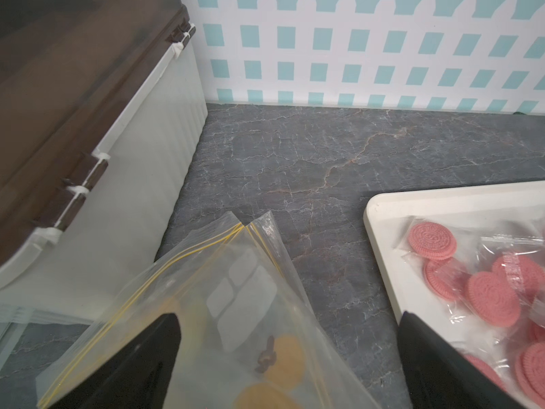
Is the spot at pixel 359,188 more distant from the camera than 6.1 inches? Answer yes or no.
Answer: Yes
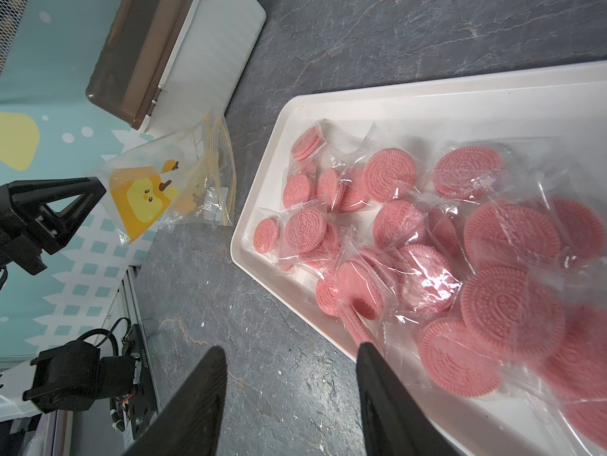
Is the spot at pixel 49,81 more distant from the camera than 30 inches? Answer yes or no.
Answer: No
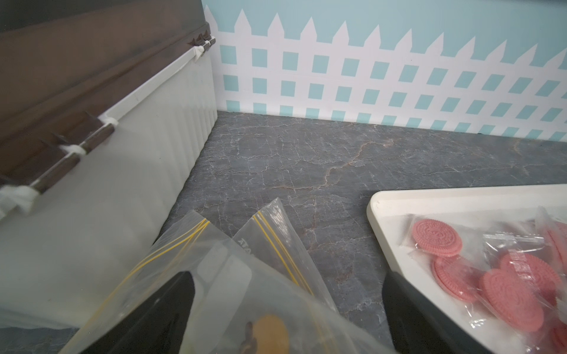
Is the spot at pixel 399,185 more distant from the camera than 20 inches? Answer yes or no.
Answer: No
